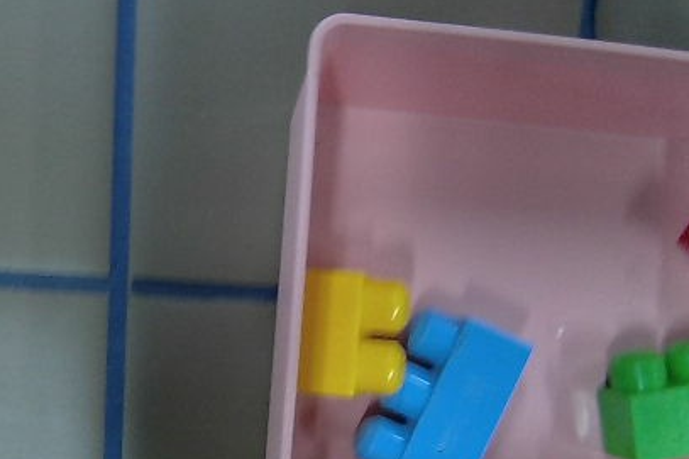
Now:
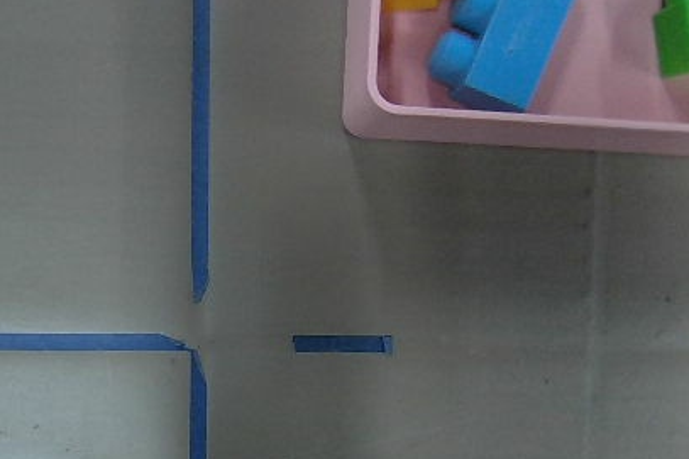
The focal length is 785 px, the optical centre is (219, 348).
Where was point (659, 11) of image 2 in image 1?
[604, 388]
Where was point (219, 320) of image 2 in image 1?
out of view
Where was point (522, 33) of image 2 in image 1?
[455, 431]
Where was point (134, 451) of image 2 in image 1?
out of view
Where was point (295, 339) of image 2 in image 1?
out of view
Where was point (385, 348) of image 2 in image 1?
out of view
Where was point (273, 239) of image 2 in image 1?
out of view
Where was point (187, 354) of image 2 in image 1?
out of view
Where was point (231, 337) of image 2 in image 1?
out of view
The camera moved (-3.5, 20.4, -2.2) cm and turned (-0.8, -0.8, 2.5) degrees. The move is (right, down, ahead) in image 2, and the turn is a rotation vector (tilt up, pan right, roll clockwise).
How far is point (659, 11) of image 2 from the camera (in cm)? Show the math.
Match in image 1: (604, 388)
Lens distortion: small
Corrected for the turn = (604, 388) rotated by (0.8, 0.8, -2.5) degrees = (619, 360)
Shift in y = 360 − 11 = 349 px
Pixels from centre = 360 − 348 = 12 px
Depth = (focal length × move down − pixels from centre × move ahead) / shift = (785 × 20.4 − 12 × (-2.2)) / 349 = (16014 − (-26.4)) / 349 = 16040.4 / 349 = 46.0 cm
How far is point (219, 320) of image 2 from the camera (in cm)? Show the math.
Match in image 1: out of view, so can't triangulate
Depth by eye ≈ 46.4 cm
